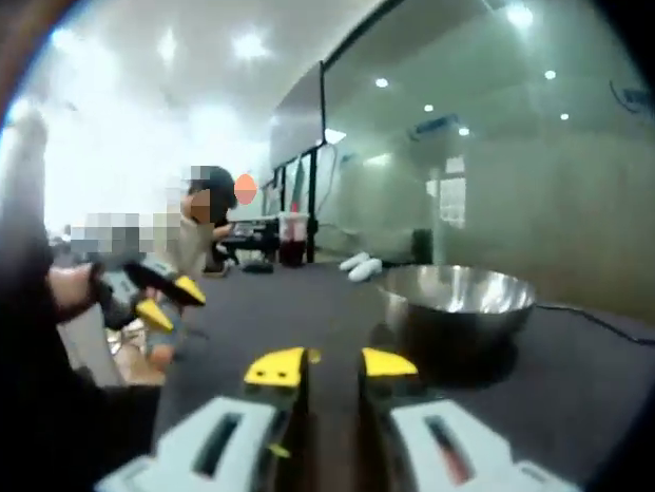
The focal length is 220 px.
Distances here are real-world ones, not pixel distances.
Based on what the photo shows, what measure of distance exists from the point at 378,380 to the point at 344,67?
1753 millimetres

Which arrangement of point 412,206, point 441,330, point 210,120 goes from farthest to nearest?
point 210,120, point 412,206, point 441,330

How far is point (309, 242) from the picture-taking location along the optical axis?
3.451ft

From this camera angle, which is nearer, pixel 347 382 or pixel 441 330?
pixel 441 330

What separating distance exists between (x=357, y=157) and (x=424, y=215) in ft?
1.89

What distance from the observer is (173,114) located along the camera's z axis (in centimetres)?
200.4

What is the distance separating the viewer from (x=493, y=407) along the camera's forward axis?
11.5 centimetres

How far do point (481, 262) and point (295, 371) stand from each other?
67.2 cm

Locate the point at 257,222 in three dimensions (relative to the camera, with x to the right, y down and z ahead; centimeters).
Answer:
(-28.7, -9.8, 88.1)

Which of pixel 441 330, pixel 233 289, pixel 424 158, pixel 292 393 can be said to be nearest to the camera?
pixel 292 393

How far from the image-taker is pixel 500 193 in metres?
0.47

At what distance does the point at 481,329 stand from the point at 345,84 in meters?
1.57

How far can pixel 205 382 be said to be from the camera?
0.16 m

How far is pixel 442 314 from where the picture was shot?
14.7 centimetres

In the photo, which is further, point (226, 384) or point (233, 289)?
point (233, 289)

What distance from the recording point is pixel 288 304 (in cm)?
39.9

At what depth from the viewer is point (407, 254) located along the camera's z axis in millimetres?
859

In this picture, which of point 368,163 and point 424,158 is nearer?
point 424,158

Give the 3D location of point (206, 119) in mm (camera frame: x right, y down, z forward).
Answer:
(-1631, -1685, 2290)

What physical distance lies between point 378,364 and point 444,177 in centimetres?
74.3

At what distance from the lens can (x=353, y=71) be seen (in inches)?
43.55

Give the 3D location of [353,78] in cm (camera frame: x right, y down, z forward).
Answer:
(15.7, -106.4, 111.0)

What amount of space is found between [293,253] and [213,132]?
2741 millimetres
